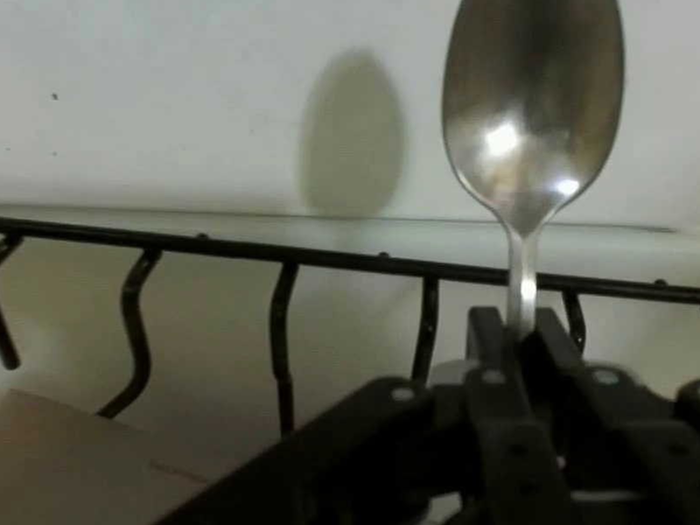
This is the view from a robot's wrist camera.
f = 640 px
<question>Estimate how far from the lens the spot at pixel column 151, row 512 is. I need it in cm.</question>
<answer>25.9 centimeters</answer>
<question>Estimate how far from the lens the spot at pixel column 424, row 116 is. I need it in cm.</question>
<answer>24.2 centimeters</answer>
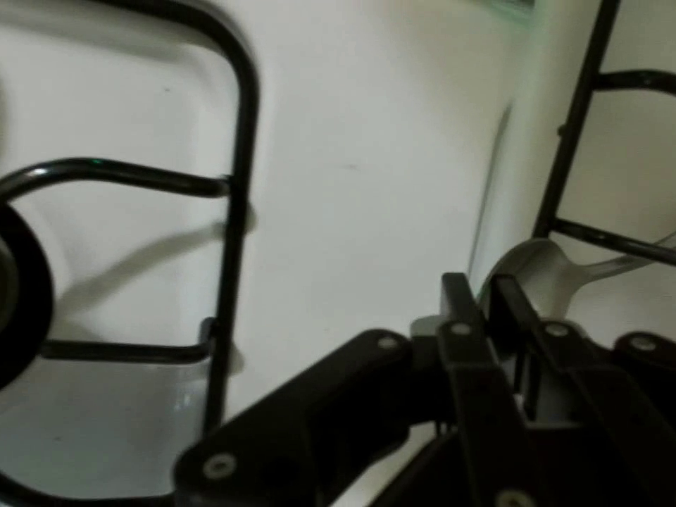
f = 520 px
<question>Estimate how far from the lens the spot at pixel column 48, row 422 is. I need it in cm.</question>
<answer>21.6 centimeters</answer>
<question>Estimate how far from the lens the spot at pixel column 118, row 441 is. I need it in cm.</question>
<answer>22.7 centimeters</answer>
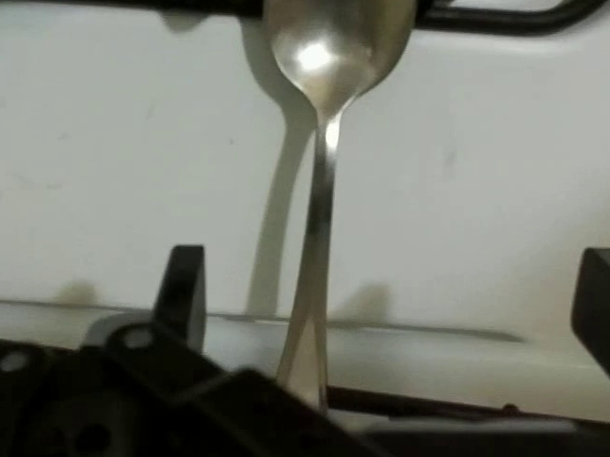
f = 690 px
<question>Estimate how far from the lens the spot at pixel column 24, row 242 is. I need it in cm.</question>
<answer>21.6 centimeters</answer>
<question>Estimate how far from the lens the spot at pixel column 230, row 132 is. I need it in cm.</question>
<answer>20.8 centimeters</answer>
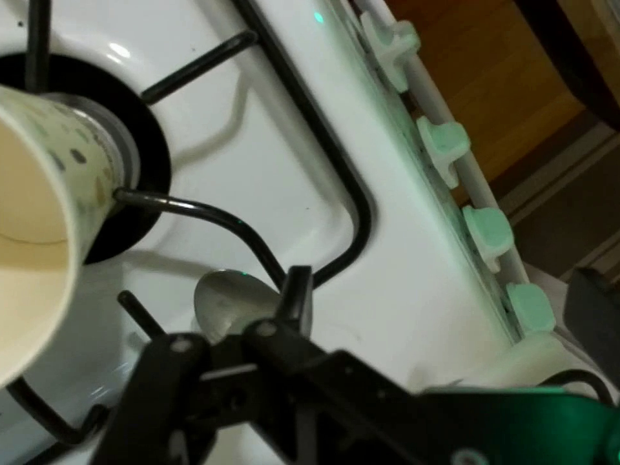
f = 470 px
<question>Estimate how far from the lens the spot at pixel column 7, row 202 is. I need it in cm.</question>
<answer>20.4 centimeters</answer>
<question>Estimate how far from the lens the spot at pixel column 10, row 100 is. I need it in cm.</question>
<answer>11.6 centimeters</answer>
